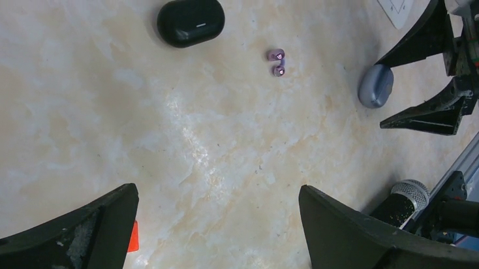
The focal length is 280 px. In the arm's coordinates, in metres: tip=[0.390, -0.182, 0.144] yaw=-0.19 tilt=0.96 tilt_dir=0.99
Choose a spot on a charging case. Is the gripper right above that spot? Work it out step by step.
Charging case: pixel (191, 19)
Where the gripper would land: (151, 176)
Gap right in the image: about 0.027 m
Gap up in the image: about 0.138 m
Image right, in the arm's axes = (cos(yaw), sin(yaw)) = (cos(-0.19), sin(-0.19)) = (0.982, -0.189)
Image up, in the arm's axes = (-sin(yaw), cos(yaw)) = (0.189, 0.982)
Move = gap right * image right + gap up * image up = 0.027 * (0.982, -0.189) + 0.138 * (0.189, 0.982) = (0.053, 0.130) m
New position = tip + move = (0.390, -0.182) + (0.053, 0.130) = (0.443, -0.052) m
Distance to move = sqrt(0.053^2 + 0.130^2) = 0.140 m
Lined up (within 0.02 m)? 0.140 >= 0.02, so no
